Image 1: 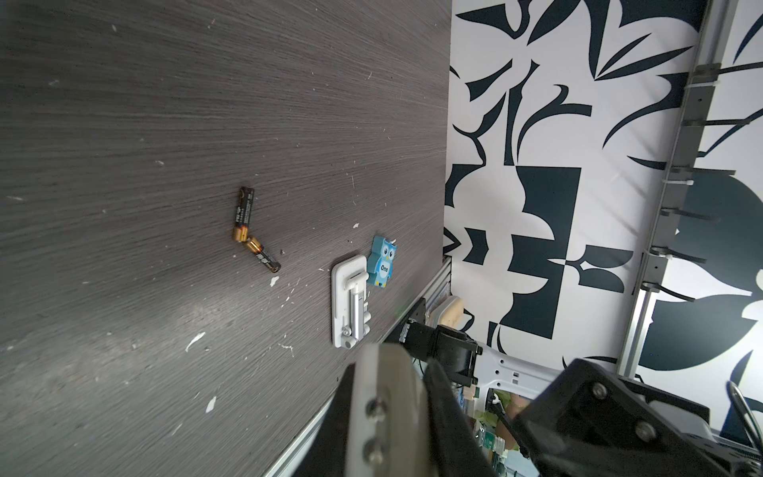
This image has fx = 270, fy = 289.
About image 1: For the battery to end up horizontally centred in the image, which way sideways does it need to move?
Right.
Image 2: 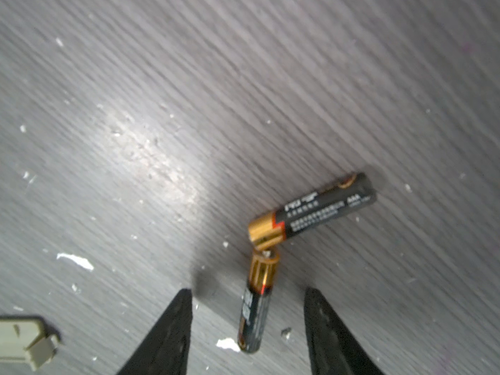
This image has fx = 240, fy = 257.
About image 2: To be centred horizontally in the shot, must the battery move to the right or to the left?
Left.
